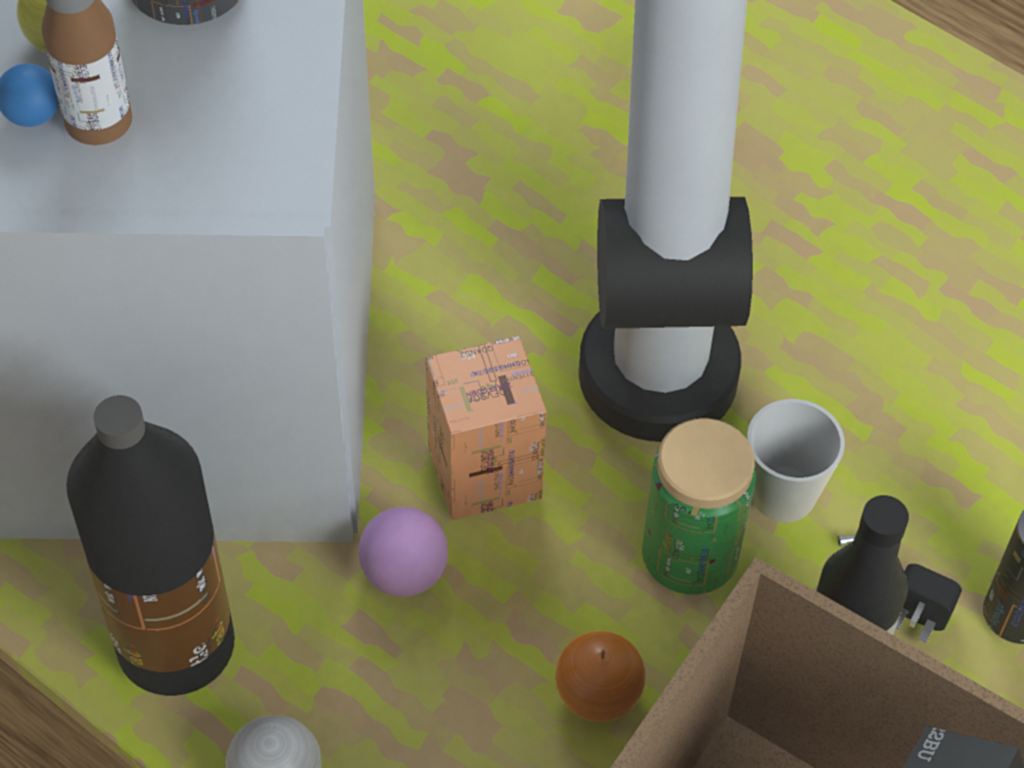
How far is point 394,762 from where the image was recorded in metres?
1.54

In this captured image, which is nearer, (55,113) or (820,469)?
(55,113)

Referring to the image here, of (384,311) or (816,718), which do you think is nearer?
(816,718)

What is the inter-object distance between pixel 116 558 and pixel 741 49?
543 millimetres

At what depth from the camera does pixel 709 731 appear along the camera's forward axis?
1526mm

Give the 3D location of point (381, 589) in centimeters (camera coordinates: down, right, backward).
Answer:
(15.2, -9.7, -158.9)

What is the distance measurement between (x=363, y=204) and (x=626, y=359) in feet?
0.78

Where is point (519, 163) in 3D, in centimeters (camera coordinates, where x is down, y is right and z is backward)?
(-19.0, 0.6, -185.2)

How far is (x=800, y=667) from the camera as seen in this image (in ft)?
4.74

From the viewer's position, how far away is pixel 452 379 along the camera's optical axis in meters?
1.58

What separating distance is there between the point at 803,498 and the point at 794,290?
23.1 cm

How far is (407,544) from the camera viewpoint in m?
1.57

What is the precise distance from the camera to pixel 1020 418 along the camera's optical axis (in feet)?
5.63

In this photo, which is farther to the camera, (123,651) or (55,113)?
(123,651)

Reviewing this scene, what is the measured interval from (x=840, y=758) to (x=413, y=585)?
332mm

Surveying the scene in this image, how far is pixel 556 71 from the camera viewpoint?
1911mm

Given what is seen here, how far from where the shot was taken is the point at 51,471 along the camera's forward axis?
155.8 centimetres
